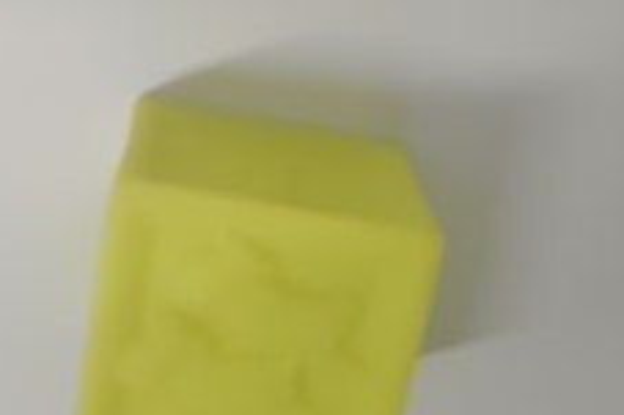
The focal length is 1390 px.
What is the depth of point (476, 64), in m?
0.268
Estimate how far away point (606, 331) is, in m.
0.284
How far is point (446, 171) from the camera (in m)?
0.274
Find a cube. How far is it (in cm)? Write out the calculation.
Position in the image: (276, 251)
Edges: (101, 287), (417, 342)
Span in the image = √((417 − 101)² + (342 − 287)²) = 321 px
True span ≈ 5.3 cm
Distance = focal length × true span / span in the image = 1390 × 5.3 / 321 = 23.0 cm
